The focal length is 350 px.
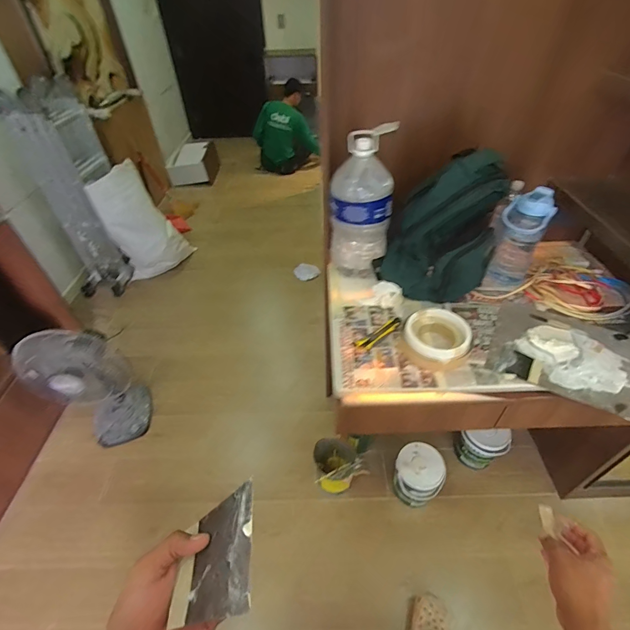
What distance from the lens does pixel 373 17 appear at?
0.851 meters

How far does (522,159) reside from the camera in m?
1.112

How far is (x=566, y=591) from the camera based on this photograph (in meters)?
0.431

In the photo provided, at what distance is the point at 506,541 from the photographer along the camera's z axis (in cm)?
132.5

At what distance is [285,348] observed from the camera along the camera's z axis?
7.265 ft

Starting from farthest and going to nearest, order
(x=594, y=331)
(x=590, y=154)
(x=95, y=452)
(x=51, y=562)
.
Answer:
1. (x=95, y=452)
2. (x=51, y=562)
3. (x=590, y=154)
4. (x=594, y=331)

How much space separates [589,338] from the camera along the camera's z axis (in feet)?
3.059

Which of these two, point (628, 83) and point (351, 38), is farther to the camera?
point (628, 83)

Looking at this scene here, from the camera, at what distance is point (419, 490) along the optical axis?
1290 mm

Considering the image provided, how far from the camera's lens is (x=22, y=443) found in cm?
151.6

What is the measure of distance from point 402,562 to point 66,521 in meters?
1.363

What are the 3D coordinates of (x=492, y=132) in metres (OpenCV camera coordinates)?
(0.545, -0.559, 1.074)

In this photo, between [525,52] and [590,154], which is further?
[590,154]

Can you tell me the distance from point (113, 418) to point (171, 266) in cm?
122.9

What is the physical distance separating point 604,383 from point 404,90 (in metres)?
0.913

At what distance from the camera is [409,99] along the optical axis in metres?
0.985

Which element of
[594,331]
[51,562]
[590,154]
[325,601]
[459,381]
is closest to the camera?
[459,381]

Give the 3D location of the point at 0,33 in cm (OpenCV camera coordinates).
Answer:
(-155.2, -138.6, 177.9)

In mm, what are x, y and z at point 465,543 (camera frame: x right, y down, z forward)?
(553, 841, 1272)

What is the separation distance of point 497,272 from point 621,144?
1.790 ft

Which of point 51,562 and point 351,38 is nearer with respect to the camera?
point 351,38

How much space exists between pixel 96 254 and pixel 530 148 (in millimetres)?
2417

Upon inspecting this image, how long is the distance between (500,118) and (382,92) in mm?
390
